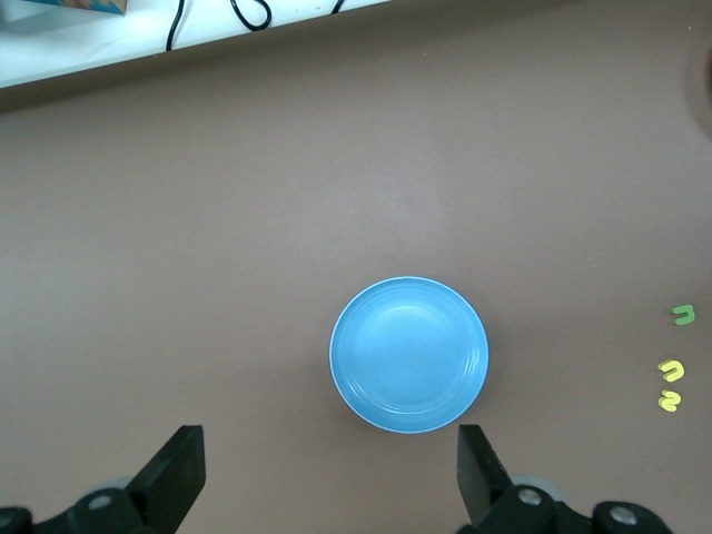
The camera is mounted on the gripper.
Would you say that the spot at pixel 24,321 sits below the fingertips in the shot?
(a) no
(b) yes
(a)

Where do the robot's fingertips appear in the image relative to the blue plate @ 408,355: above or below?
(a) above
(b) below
(b)

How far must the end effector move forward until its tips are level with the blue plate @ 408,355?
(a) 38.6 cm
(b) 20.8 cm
(a)

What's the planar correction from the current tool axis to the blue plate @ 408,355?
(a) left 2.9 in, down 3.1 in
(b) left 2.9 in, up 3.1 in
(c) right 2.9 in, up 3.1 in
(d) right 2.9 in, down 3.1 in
(d)

